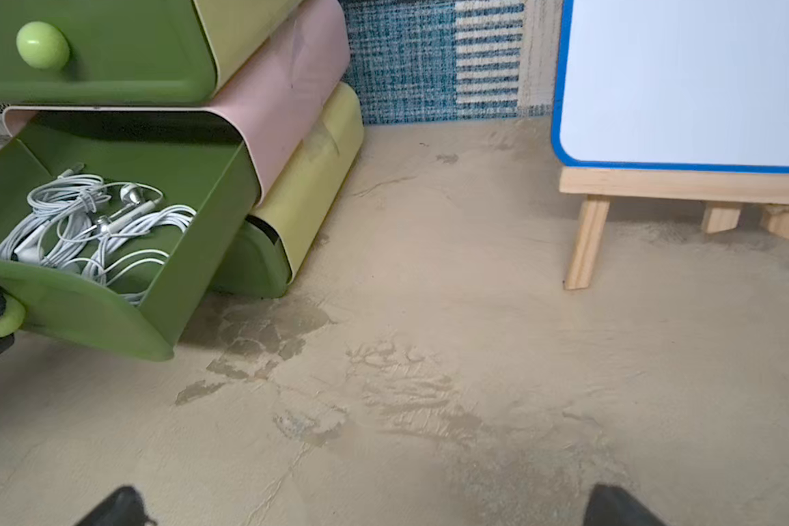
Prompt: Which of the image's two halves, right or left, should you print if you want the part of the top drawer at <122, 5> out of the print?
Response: right

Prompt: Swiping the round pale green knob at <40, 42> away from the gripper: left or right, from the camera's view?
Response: left

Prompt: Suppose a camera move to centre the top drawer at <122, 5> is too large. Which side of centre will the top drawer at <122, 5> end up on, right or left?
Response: right

